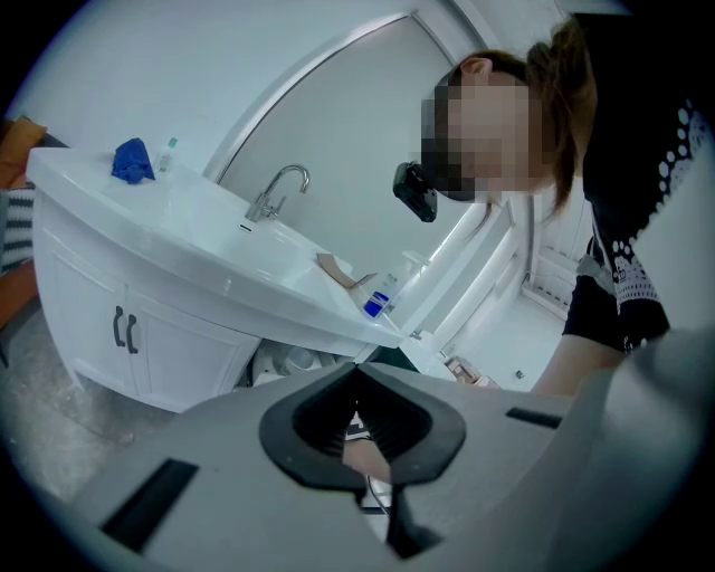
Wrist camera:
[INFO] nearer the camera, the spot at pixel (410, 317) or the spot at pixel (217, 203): spot at pixel (217, 203)
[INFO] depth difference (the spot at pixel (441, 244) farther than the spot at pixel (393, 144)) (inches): 23.8
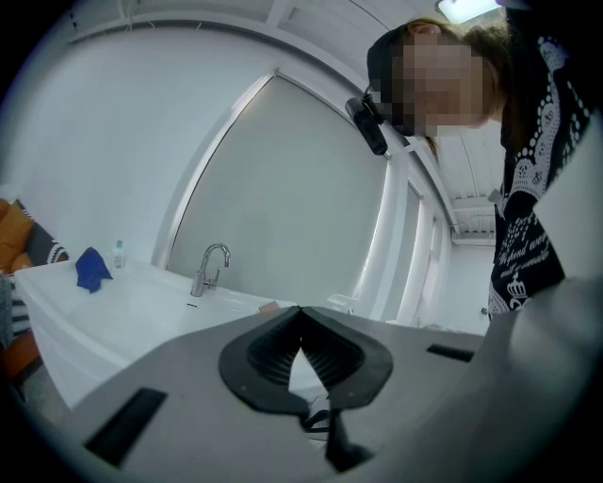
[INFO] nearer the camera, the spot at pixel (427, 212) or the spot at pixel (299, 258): spot at pixel (299, 258)
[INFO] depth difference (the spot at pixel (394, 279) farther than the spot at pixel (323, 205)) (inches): 20.2
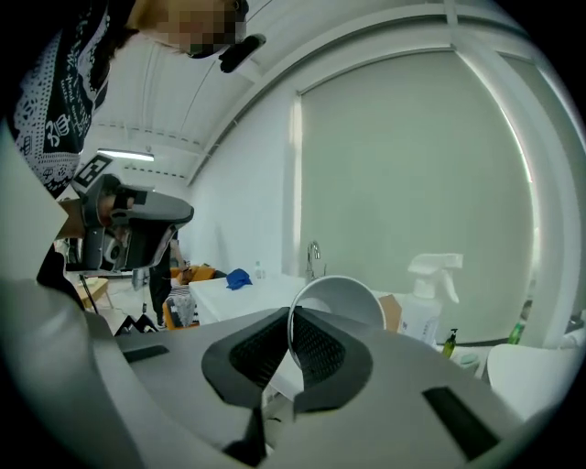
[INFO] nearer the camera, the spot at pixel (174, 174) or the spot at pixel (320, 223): spot at pixel (320, 223)
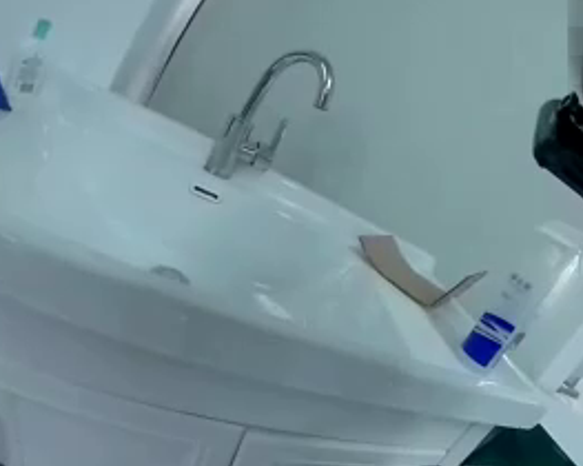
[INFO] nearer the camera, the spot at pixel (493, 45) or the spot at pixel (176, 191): spot at pixel (176, 191)
